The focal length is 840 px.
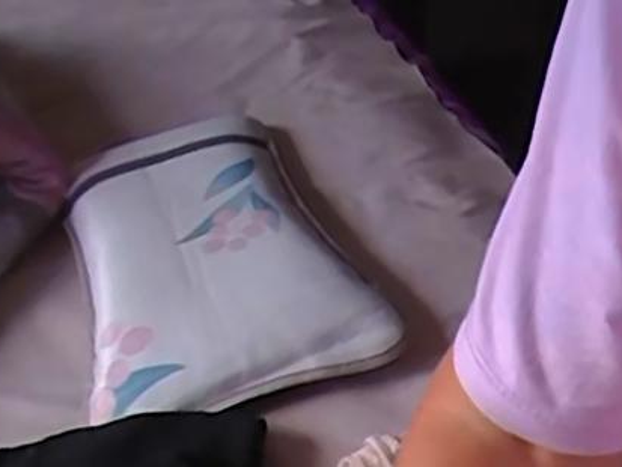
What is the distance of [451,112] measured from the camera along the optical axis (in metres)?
1.094

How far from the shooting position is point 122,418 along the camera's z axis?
0.621 m

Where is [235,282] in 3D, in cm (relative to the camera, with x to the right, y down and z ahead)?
(-6.4, 4.2, 71.1)

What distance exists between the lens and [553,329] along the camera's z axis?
11.23 inches

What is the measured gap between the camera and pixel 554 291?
0.926 feet

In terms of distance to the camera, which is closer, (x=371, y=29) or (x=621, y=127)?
(x=621, y=127)

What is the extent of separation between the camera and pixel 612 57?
0.822 feet

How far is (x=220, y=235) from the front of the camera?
0.770 m

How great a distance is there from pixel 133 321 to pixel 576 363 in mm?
476

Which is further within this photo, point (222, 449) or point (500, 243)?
point (222, 449)

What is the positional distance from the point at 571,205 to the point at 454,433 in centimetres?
9.6

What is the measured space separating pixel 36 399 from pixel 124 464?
6.55 inches

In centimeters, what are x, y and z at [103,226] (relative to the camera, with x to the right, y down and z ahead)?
(-20.8, -0.7, 83.1)

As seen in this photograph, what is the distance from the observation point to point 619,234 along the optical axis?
258 mm

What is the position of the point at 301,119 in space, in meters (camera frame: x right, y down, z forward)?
(-0.011, -0.142, 1.047)

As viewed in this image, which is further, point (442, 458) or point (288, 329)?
point (288, 329)

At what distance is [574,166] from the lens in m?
0.272

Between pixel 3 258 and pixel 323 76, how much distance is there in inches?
19.91

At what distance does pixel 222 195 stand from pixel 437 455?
1.804 feet

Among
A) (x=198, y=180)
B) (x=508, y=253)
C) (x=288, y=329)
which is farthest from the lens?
(x=198, y=180)

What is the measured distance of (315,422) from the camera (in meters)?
0.635

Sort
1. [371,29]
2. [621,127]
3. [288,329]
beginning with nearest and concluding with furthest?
[621,127] → [288,329] → [371,29]

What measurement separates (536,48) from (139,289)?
5.303ft
